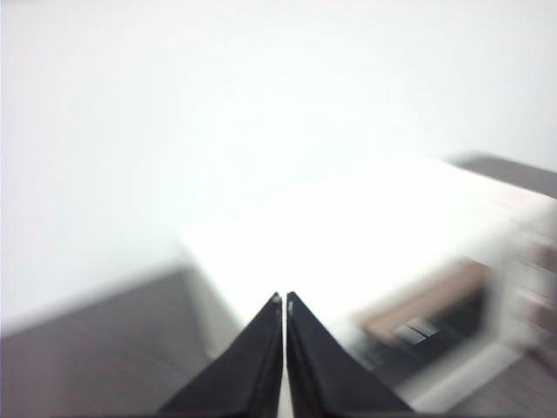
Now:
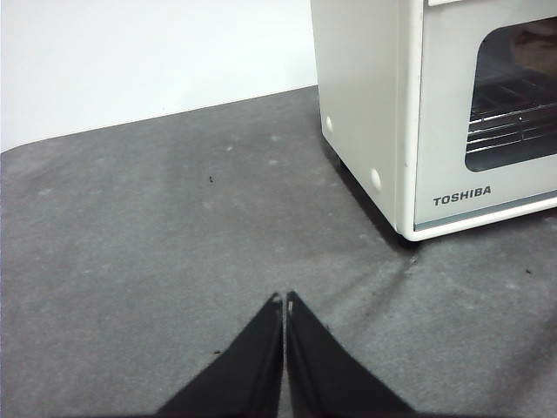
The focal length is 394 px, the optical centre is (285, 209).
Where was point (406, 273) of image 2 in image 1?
out of view
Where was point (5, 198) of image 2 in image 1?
out of view
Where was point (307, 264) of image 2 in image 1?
out of view
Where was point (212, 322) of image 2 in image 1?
out of view
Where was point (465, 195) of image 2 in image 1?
out of view
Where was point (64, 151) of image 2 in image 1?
out of view
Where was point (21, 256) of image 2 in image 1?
out of view
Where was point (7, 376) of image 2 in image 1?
out of view
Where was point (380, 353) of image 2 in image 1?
out of view
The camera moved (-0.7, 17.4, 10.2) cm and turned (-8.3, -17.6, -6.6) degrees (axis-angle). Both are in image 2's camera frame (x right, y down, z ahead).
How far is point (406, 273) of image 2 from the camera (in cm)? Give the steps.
Match in image 1: out of view, so can't triangulate
Depth by eye ≈ 28.8 cm
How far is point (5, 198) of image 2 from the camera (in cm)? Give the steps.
Match in image 1: out of view, so can't triangulate
Depth by eye ≈ 49.0 cm
